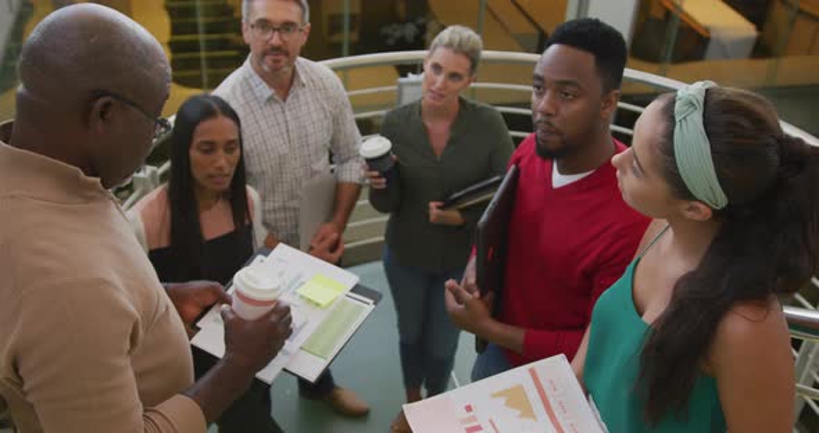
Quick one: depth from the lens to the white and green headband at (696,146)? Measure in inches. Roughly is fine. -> 46in
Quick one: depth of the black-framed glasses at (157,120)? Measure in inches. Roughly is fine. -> 47in
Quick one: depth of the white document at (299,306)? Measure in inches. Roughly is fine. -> 64in
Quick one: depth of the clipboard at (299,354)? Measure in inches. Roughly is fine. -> 61in
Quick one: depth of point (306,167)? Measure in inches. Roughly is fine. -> 78in
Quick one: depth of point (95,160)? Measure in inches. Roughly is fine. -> 45in
